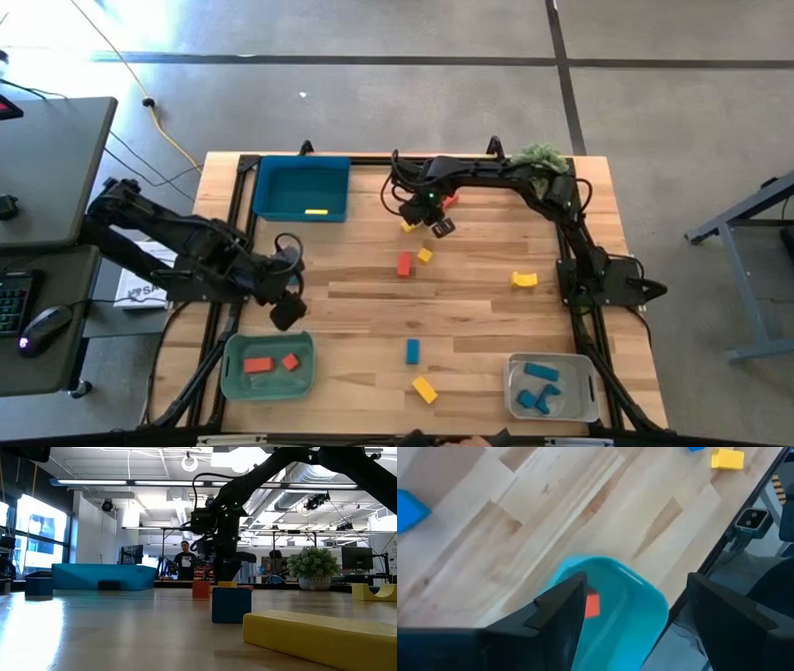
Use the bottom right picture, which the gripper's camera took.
Query: Tell me the gap between the fingertips and the green tray located at column 636, row 602.
Result: Around 24.0 cm.
